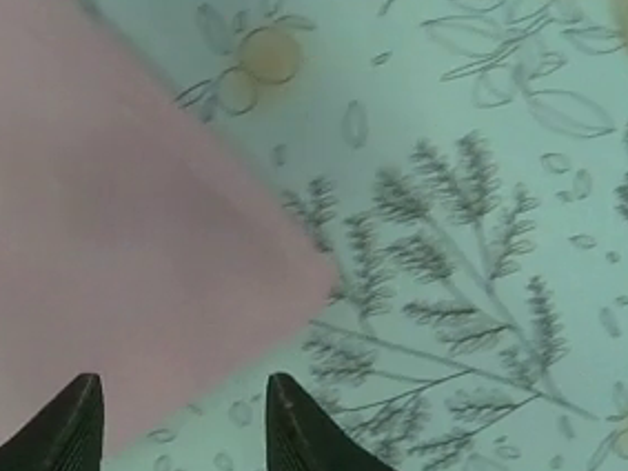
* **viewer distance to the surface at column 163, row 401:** 0.212 m
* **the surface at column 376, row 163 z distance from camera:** 0.199 m
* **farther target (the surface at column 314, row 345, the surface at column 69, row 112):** the surface at column 314, row 345
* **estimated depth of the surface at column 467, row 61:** 0.194 m
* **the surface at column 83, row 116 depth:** 0.183 m
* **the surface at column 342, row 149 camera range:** 0.196 m
